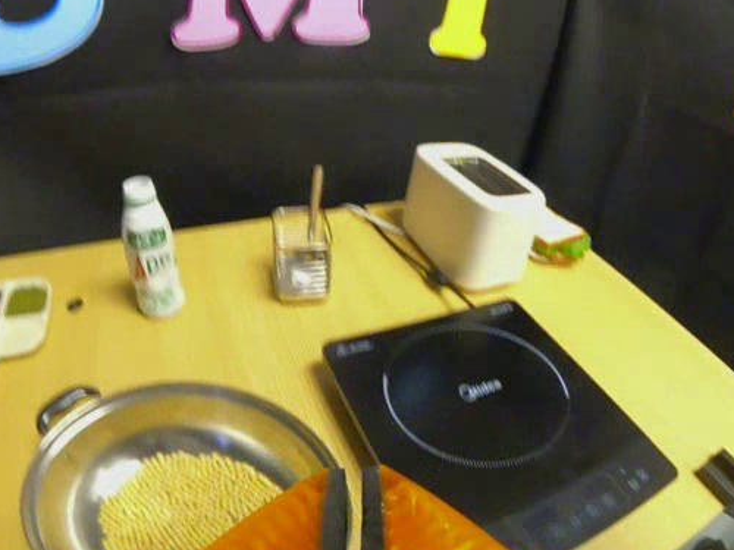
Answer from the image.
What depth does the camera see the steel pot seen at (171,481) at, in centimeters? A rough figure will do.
36 cm.
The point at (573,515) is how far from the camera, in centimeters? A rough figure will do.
32 cm.
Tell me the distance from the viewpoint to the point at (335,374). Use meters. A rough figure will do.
0.46 m.
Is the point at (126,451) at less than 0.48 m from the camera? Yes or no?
Yes.
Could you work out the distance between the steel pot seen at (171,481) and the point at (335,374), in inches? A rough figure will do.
8 in.
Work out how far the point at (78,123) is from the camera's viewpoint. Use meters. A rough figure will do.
0.61 m.
